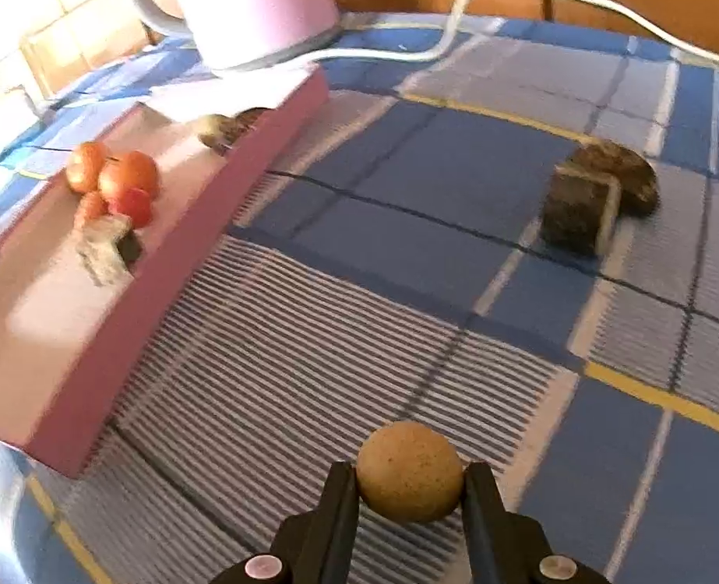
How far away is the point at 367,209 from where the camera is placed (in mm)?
233

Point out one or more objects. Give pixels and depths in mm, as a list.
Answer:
- tray [170,265]: 205 mm
- small tan round fruit [410,480]: 102 mm

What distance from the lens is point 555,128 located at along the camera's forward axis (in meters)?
0.262

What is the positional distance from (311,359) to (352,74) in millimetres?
272

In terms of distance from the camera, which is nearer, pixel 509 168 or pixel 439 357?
pixel 439 357

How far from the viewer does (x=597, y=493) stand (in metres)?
0.120

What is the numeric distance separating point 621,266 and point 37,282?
0.335 m

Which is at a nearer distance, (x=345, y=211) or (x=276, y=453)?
(x=276, y=453)

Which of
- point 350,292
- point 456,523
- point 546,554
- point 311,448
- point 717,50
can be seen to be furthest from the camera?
point 717,50

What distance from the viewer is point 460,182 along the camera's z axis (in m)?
0.237

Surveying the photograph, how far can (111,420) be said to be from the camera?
0.173 m

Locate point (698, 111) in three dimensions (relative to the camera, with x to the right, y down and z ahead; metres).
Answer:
(0.230, -0.135, 0.257)

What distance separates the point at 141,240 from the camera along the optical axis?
0.846 ft

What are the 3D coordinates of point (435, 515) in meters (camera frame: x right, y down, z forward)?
(0.017, 0.052, 0.103)

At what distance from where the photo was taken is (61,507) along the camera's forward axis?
15.2 cm

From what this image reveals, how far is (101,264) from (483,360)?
0.194 metres

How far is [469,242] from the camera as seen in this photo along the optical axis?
206 millimetres

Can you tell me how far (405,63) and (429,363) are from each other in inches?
11.38
